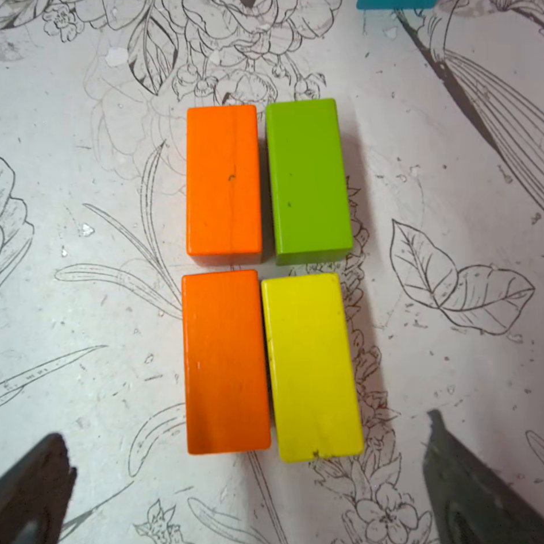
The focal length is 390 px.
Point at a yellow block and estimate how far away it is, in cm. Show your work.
Position in the image: (310, 368)
Endpoints: (270, 373), (351, 361)
Apparent size = sqrt((351 - 270)^2 + (373 - 361)^2) = 82 px
Real size: about 3.0 cm
Depth = focal length * real size / apparent size = 390 * 3.0 / 82 = 14.3 cm
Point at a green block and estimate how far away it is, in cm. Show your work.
Position in the image: (305, 177)
Endpoints: (270, 184), (345, 178)
Apparent size = sqrt((345 - 270)^2 + (184 - 178)^2) = 75 px
Real size: about 3.0 cm
Depth = focal length * real size / apparent size = 390 * 3.0 / 75 = 15.6 cm
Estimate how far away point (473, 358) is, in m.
0.168
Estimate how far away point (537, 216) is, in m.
0.180
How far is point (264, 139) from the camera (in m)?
0.192
